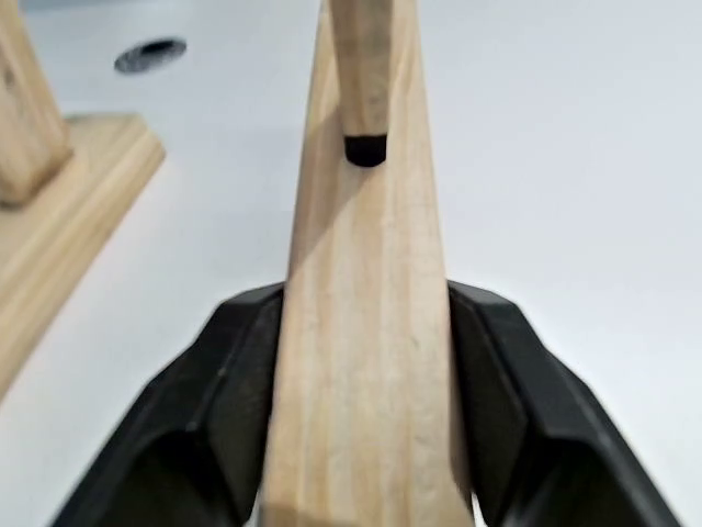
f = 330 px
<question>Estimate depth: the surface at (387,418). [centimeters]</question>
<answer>6.9</answer>
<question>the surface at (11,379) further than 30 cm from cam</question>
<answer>nope</answer>
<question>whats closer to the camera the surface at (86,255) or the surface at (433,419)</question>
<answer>surface at (433,419)</answer>
